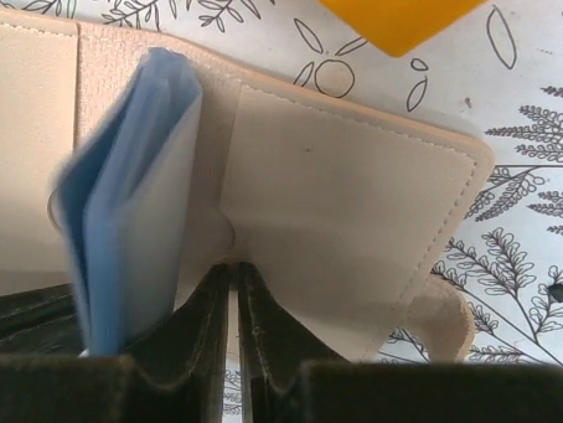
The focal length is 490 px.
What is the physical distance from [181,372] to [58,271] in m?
0.103

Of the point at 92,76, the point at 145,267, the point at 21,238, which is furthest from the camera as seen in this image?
the point at 21,238

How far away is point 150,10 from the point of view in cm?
11.5

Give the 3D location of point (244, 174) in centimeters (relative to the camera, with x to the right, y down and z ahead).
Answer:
(-1.0, -1.0, 12.9)

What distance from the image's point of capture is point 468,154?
0.382 ft

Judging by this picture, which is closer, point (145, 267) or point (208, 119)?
point (145, 267)

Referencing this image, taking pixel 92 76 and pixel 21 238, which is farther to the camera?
pixel 21 238

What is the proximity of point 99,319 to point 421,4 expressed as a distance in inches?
2.79

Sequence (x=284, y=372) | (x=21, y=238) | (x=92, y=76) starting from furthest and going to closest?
(x=21, y=238) → (x=92, y=76) → (x=284, y=372)

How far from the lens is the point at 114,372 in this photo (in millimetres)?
36

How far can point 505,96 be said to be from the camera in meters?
0.109

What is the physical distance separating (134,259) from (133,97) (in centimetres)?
4.0

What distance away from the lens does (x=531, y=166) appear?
0.116 metres

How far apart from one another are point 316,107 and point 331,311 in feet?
0.209

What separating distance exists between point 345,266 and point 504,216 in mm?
42

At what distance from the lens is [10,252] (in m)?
0.153

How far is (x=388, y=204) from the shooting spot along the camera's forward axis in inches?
4.97

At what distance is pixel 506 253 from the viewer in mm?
129

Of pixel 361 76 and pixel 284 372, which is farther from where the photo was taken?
pixel 361 76

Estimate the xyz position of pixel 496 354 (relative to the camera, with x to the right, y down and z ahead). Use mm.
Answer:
(62, 42, 147)

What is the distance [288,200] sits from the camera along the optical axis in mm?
130

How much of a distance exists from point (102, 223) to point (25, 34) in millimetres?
72

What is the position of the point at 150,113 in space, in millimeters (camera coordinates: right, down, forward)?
(-29, -22, 105)
